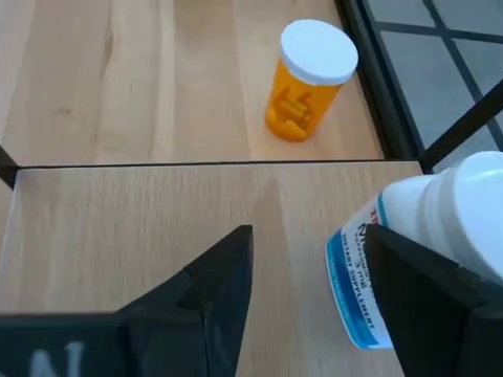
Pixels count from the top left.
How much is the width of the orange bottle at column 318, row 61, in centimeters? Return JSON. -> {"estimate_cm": 3.7}
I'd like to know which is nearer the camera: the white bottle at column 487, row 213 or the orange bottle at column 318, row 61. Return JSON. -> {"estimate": "white bottle"}
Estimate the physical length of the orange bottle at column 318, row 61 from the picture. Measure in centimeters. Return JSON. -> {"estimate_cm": 7.3}
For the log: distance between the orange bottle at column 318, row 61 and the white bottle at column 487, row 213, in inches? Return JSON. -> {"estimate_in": 5.2}
